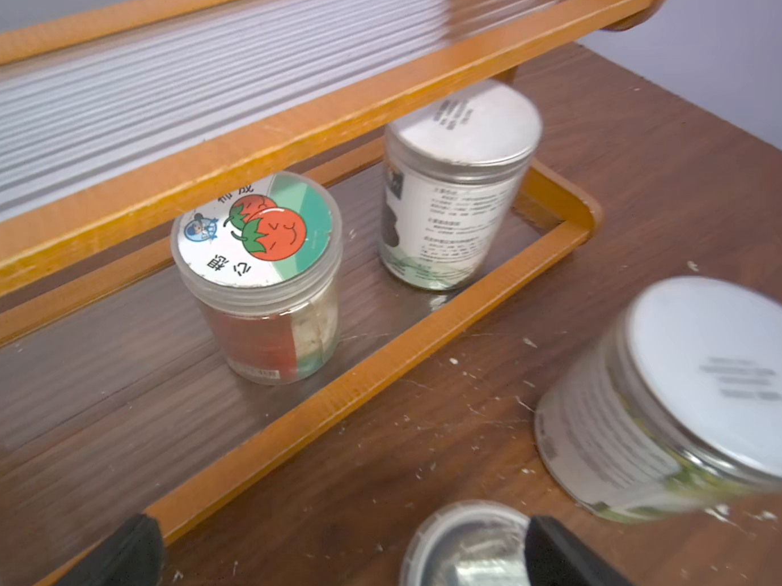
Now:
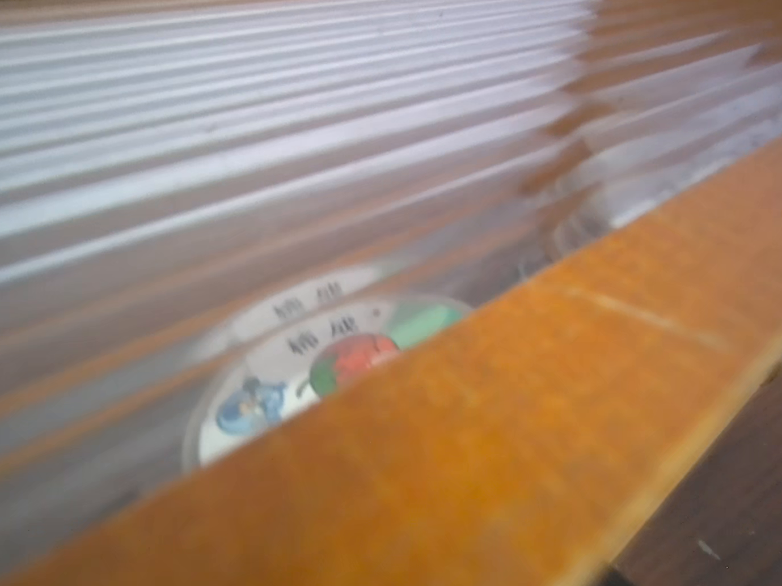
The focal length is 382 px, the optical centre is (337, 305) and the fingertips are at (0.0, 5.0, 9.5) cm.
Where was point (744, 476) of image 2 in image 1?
[570, 302]
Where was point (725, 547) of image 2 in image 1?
[541, 340]
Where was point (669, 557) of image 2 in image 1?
[500, 347]
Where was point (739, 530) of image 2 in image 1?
[556, 331]
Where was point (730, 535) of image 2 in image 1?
[548, 334]
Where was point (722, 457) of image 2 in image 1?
[557, 291]
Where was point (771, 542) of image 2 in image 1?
[577, 337]
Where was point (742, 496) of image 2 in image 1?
[564, 313]
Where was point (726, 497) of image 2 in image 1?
[552, 314]
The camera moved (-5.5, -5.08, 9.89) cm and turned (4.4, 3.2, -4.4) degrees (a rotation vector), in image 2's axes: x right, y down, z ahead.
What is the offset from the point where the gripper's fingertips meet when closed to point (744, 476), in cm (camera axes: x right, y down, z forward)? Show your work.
Same point in image 1: (570, 302)
Lens distortion: small
Corrected for the turn = (570, 302) rotated by (-4.4, -3.2, 4.4) degrees = (541, 348)
Shift in x = 541 - 744 = -203 px
Pixels from centre = 541 - 337 = 204 px
Depth = (focal length × move right - pixels from centre × move ahead) / shift = (382 × (-5.5) - 204 × 9.89) / (-203) = (-2101 - 2017.56) / (-203) = -4118.56 / (-203) = 20.3 cm
Right of the camera ≈ 21.7 cm
Down from the camera ≈ 8.5 cm
Offset = (right, down, depth) - fingertips = (21.7, 8.5, 20.3) - (0.0, 5.0, 9.5) = (21.7, 3.5, 10.8) cm
Would closing now pinch that exact spot? no
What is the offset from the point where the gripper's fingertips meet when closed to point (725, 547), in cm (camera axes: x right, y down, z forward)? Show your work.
Same point in image 1: (541, 340)
Lens distortion: small
Corrected for the turn = (541, 340) rotated by (-4.4, -3.2, 4.4) degrees = (512, 383)
Shift in x = 512 - 725 = -213 px
Pixels from centre = 512 - 337 = 175 px
Depth = (focal length × move right - pixels from centre × move ahead) / shift = (382 × (-5.5) - 175 × 9.89) / (-213) = (-2101 - 1730.75) / (-213) = -3831.75 / (-213) = 18.0 cm
Right of the camera ≈ 18.4 cm
Down from the camera ≈ 10.7 cm
Offset = (right, down, depth) - fingertips = (18.4, 10.7, 18.0) - (0.0, 5.0, 9.5) = (18.4, 5.7, 8.5) cm
Would closing now pinch that exact spot? no
